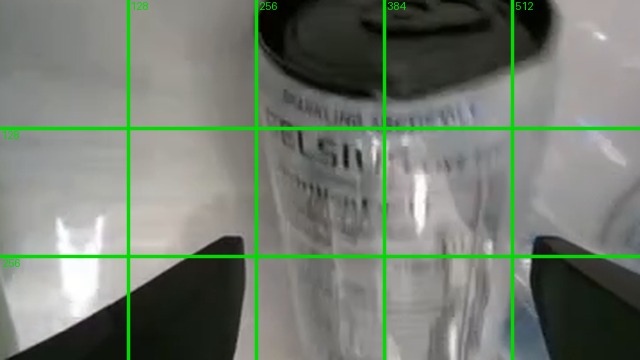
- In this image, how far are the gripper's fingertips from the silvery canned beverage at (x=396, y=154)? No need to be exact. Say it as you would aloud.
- twenty-eight millimetres
